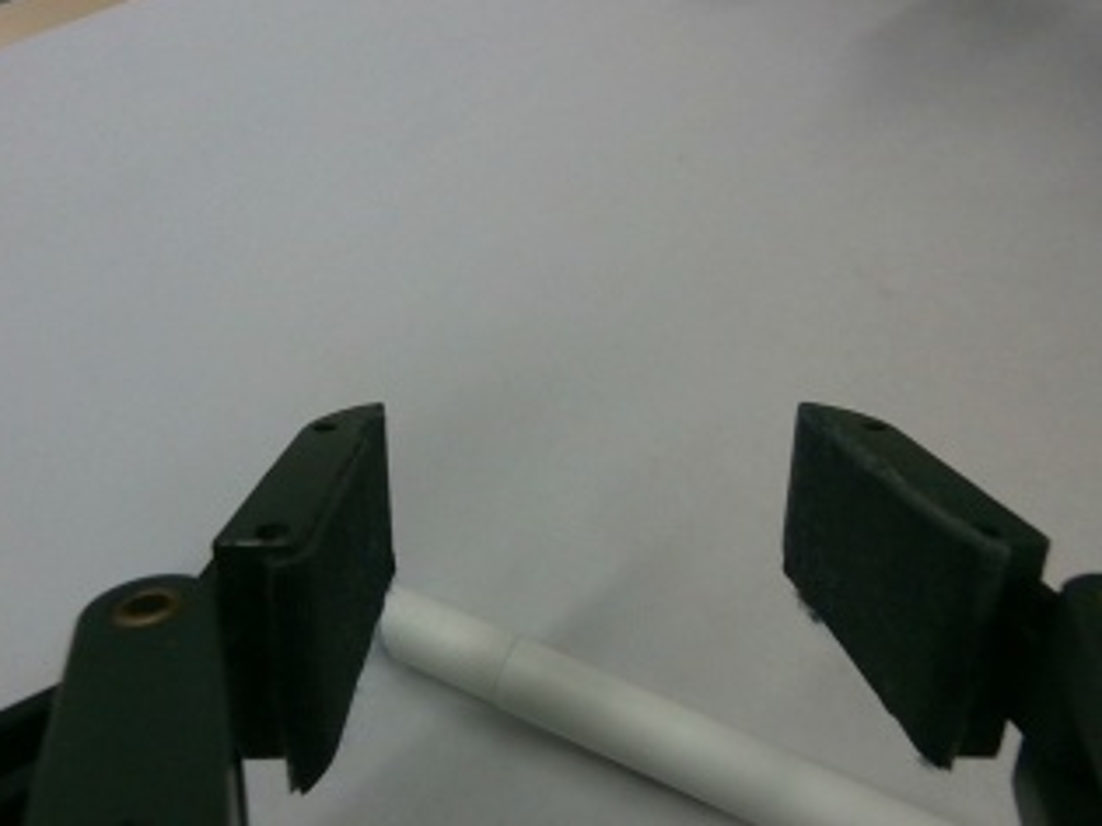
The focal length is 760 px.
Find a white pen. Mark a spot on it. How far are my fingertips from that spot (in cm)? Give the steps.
Where the fingertips would meet: at (592, 456), depth ≈ 11.4 cm
White pen: at (627, 712), depth ≈ 12.8 cm
Forward = object depth - fingertip depth = 12.8 - 11.4 = 1.4 cm
Right of the fingertips ≈ 0.7 cm
Down from the fingertips ≈ 4.4 cm
Distance = sqrt(forward^2 + right^2 + down^2) = sqrt(1.4^2 + 0.7^2 + 4.4^2) = 4.7 cm
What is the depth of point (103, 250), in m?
0.224
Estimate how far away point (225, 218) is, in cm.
23.1
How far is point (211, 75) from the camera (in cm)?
28.4
